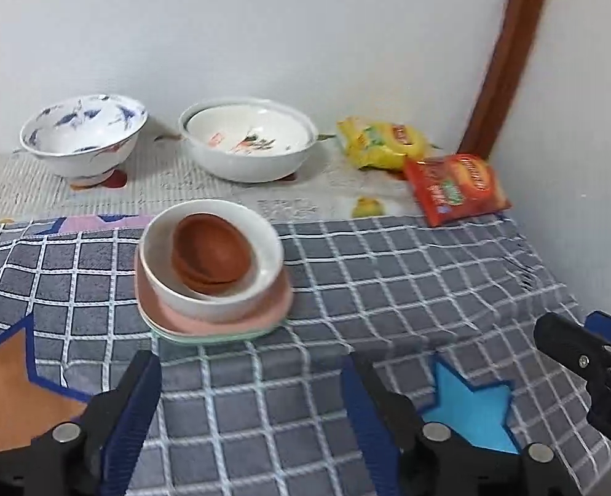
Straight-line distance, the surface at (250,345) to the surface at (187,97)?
Approximately 424 millimeters
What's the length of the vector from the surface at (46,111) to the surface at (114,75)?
Approximately 119 millimeters
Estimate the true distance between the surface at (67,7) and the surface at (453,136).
Approximately 796 millimeters
